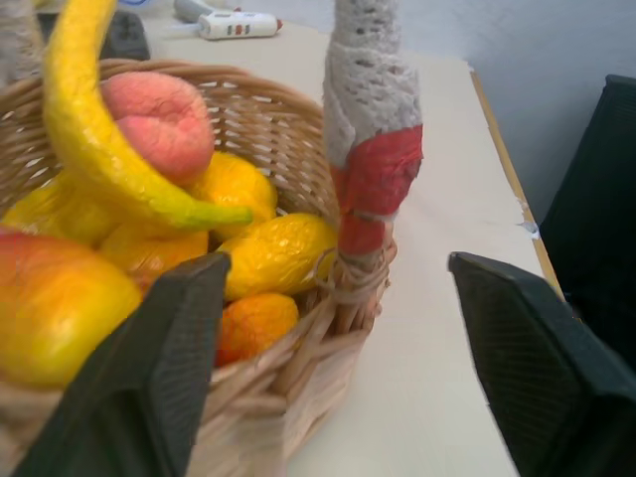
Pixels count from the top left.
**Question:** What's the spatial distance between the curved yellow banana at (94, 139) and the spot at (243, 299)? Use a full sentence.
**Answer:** From the curved yellow banana at (94, 139) to the spot at (243, 299) it is 9.4 centimeters.

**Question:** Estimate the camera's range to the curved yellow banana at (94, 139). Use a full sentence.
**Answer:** The camera depth at the curved yellow banana at (94, 139) is 15.3 centimeters.

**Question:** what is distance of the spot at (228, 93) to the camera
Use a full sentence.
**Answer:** The depth of the spot at (228, 93) is 24.0 centimeters.

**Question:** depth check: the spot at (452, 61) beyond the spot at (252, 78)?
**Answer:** yes

